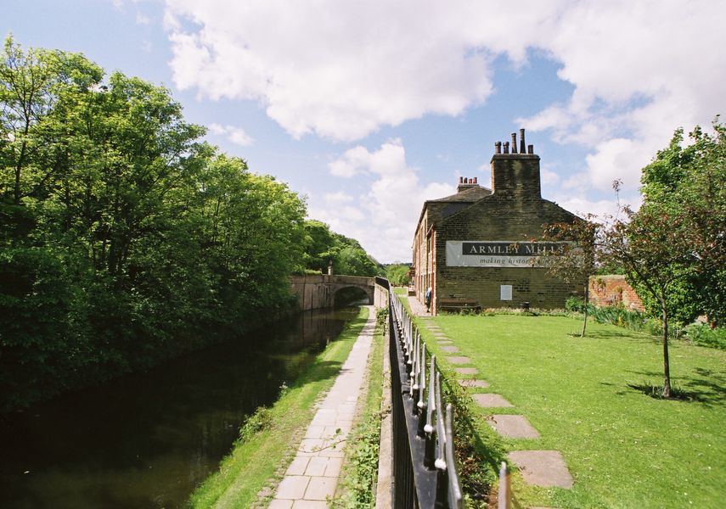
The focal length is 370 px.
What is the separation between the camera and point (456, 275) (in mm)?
20359

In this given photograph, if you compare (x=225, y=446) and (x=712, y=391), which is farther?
(x=225, y=446)

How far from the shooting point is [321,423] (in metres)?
8.44

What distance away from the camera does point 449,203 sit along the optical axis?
31344 millimetres

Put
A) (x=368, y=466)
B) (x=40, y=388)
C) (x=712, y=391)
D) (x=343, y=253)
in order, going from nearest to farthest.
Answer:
(x=368, y=466), (x=712, y=391), (x=40, y=388), (x=343, y=253)

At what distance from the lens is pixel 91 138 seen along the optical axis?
12766 mm

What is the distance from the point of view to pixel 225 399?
479 inches

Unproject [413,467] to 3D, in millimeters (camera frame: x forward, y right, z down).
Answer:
(2006, 269, 1145)

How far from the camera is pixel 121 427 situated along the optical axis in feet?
32.3

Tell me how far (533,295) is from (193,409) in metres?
17.1

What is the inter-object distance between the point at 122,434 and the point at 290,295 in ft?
55.9

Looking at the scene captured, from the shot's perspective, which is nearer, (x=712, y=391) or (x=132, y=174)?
(x=712, y=391)

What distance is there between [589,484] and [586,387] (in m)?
3.76

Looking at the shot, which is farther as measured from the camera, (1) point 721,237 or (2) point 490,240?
(2) point 490,240

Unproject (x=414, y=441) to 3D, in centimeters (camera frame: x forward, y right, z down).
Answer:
(225, 31, 113)

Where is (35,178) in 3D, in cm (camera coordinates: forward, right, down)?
(1093, -957, -222)

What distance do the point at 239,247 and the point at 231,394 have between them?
10204 millimetres

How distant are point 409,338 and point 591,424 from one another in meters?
2.89

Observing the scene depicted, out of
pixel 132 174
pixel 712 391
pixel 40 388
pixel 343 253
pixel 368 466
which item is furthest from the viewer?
pixel 343 253

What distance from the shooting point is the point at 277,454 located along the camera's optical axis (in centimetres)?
708

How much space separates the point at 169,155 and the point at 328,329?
17187 millimetres

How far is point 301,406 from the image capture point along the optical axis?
32.3 feet

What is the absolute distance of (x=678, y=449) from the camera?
4.52 meters
